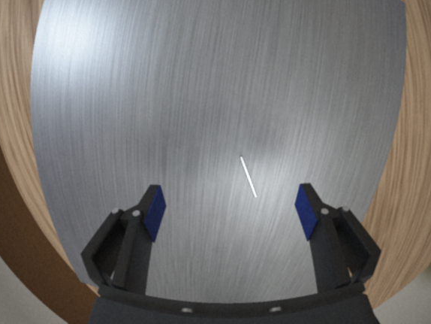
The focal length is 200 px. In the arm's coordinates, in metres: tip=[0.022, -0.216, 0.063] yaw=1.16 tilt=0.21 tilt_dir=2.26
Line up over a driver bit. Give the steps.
Driver bit: pixel (248, 176)
Going straight down, the gripper lands at: (225, 172)
Offset right in the picture: about 0.021 m
Offset up in the picture: about -0.005 m
Picture right, in the arm's axes = (cos(yaw), sin(yaw)) = (cos(1.16), sin(1.16)) = (0.399, 0.917)
Picture up, in the arm's axes = (-sin(yaw), cos(yaw)) = (-0.917, 0.399)
Move = offset right * picture right + offset up * picture up = 0.021 * (0.399, 0.917) + (-0.005) * (-0.917, 0.399) = (0.013, 0.017) m
New position = tip + move = (0.022, -0.216) + (0.013, 0.017) = (0.035, -0.199) m
Length of the move = sqrt(0.013^2 + 0.017^2) = 0.021 m
Lined up already (within 0.02 m)? 0.021 >= 0.02, so no
